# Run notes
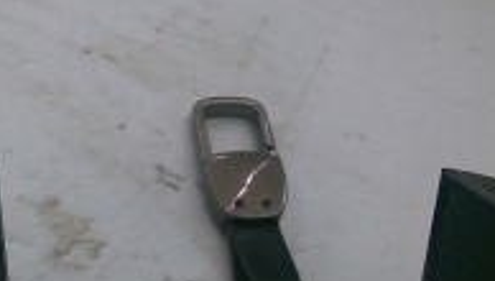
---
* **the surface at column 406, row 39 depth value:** 8 inches
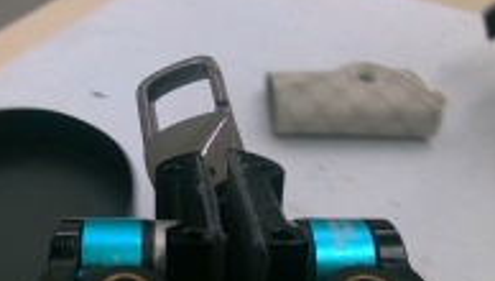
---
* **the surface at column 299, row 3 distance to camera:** 21 inches
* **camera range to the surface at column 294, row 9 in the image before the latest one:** 8 inches
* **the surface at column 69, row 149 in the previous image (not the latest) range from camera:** 6 inches
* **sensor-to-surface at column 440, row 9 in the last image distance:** 22 inches
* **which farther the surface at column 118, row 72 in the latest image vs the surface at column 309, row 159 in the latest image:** the surface at column 118, row 72 in the latest image
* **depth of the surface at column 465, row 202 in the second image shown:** 14 inches
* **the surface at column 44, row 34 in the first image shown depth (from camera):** 7 inches
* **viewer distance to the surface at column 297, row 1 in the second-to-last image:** 8 inches
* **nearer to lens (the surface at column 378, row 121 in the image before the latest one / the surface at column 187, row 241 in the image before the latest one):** the surface at column 187, row 241 in the image before the latest one
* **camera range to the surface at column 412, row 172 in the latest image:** 14 inches
